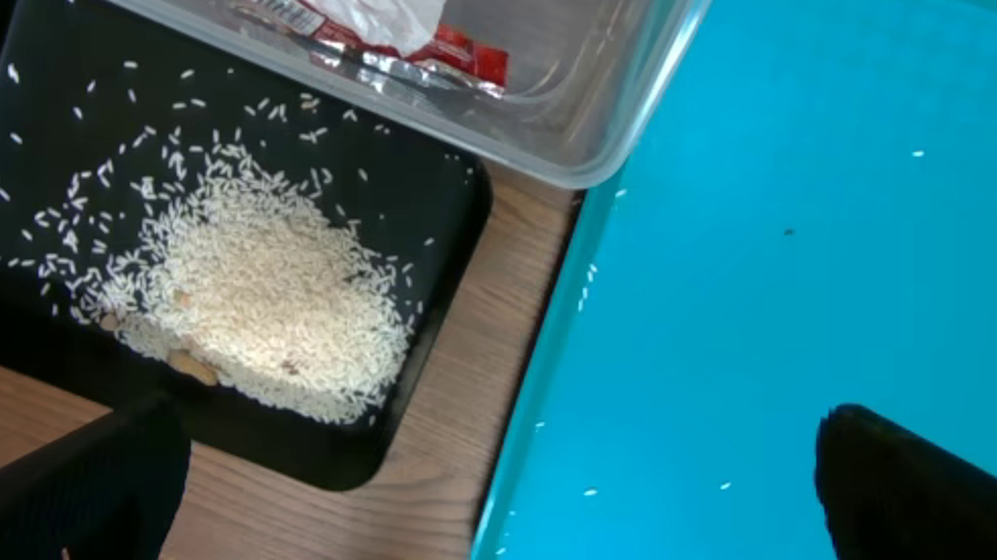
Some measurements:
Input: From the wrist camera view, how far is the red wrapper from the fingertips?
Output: 21.3 centimeters
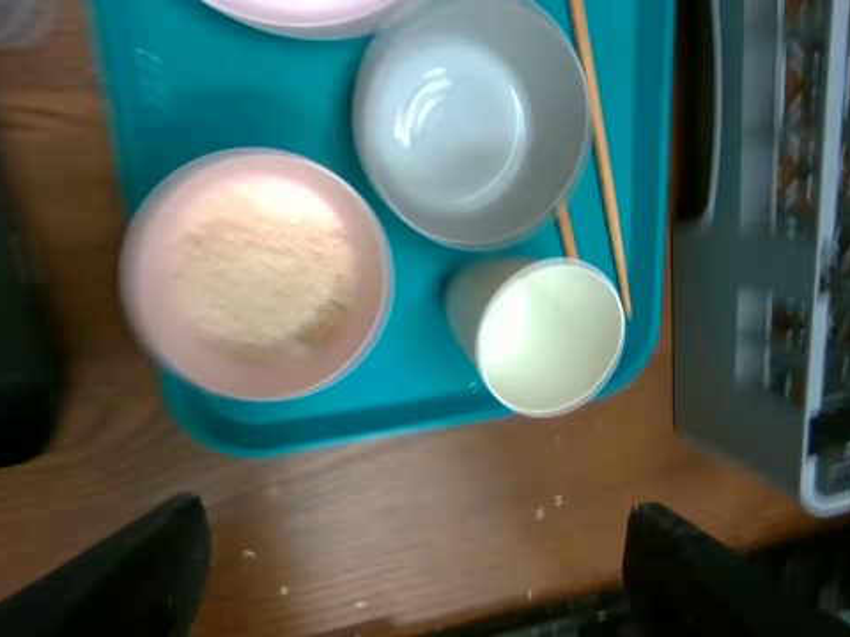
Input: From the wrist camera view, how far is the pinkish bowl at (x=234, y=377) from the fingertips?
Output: 21.7 centimeters
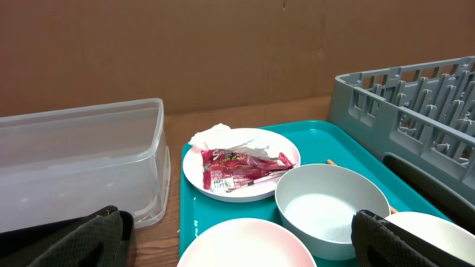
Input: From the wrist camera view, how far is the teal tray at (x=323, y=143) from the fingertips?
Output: 38.7 centimeters
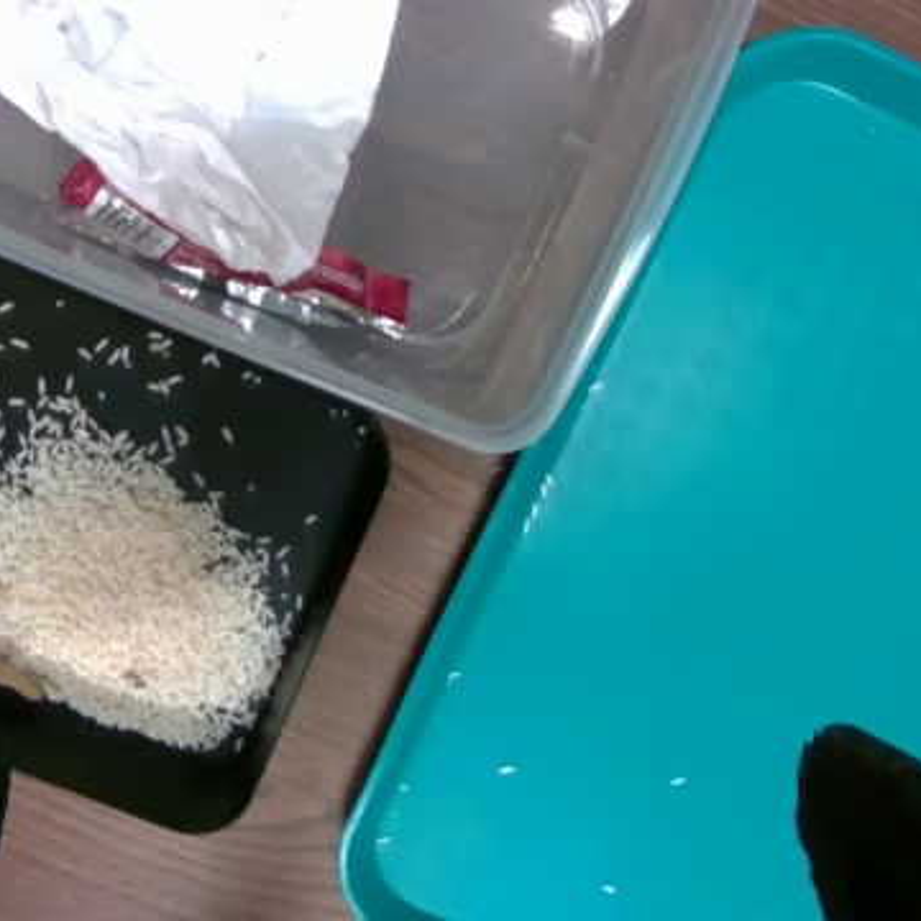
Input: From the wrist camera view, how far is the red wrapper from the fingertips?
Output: 21.6 centimeters
